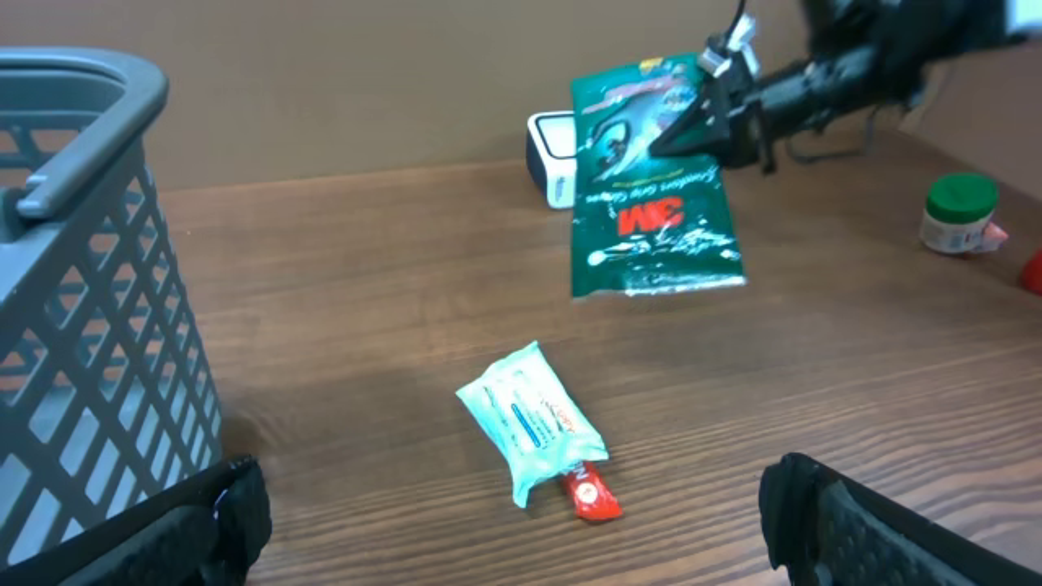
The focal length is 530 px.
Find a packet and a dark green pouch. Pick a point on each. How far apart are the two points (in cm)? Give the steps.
Packet: pixel (538, 428), depth ~ 40.1 cm
Dark green pouch: pixel (653, 230), depth ~ 44.6 cm
Difference across the image ~ 18.5 cm
Depth difference = 44.6 - 40.1 = 4.5 cm
Distance = sqrt(difference across the image**2 + depth difference**2) = sqrt(18.5**2 + 4.5**2) = 19.0 cm
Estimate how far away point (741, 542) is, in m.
0.381
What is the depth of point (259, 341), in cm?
50.1
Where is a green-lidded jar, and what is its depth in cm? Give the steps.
Pixel: (964, 192)
Edge pixels: (951, 253), (967, 174)
Span in the image = sqrt((967 - 951)**2 + (253 - 174)**2) = 81 px
Actual span ~ 10.2 cm
Distance = focal length * actual span / span in the image = 530 * 10.2 / 81 = 66.7 cm
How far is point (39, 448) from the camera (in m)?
0.186
